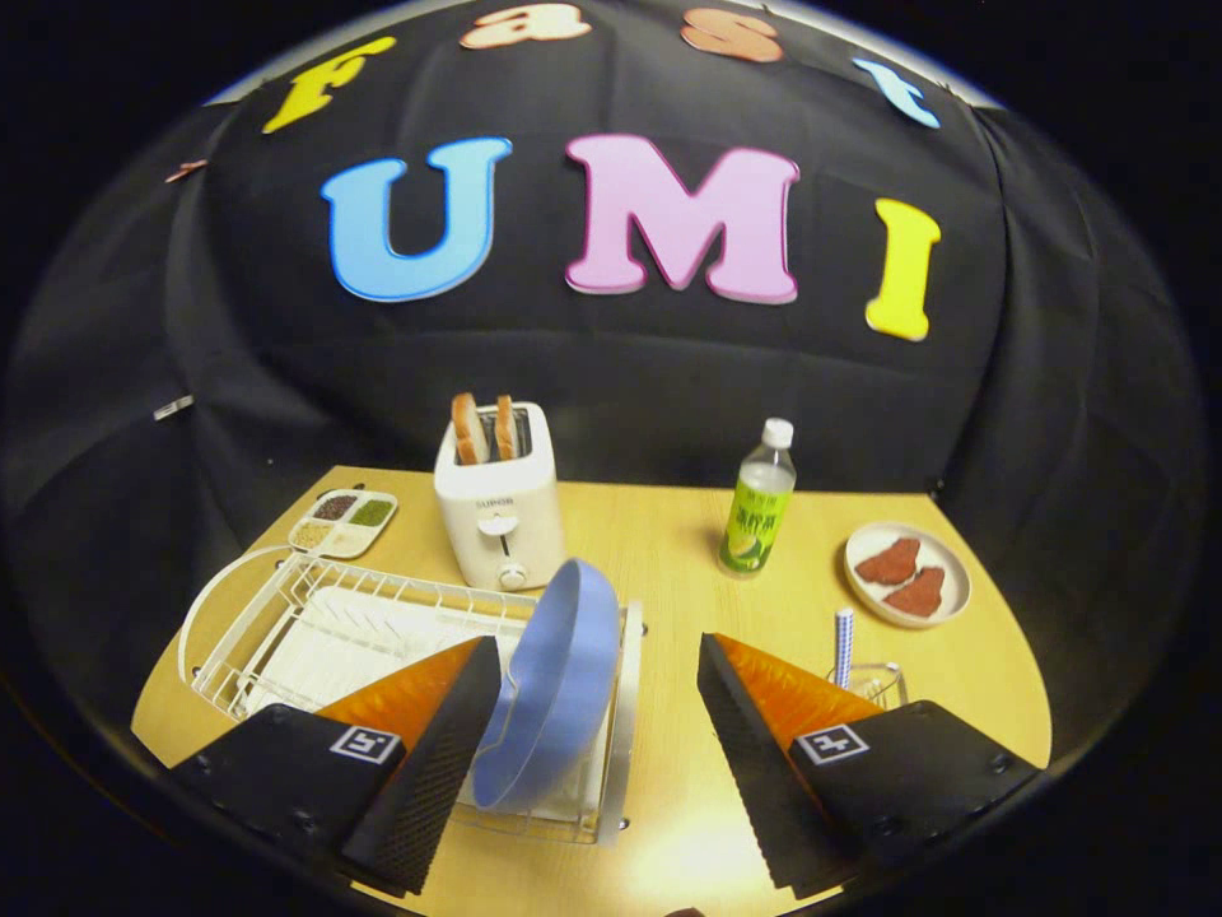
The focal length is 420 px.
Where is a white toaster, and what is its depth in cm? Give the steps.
Position in the image: (499, 494)
Endpoints: (441, 505), (556, 490)
Size in the image = √((556 − 441)² + (505 − 490)²) = 116 px
True size ≈ 11.1 cm
Depth = focal length × true size ÷ size in the image = 420 × 11.1 ÷ 116 = 40.2 cm
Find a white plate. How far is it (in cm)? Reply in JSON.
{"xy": [872, 539], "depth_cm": 48.7}
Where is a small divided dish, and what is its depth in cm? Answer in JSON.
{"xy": [335, 533], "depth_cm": 49.7}
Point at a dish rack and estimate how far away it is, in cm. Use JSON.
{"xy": [340, 622], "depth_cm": 37.7}
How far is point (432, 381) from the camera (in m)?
0.614
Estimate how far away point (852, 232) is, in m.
0.459
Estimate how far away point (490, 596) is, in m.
0.358
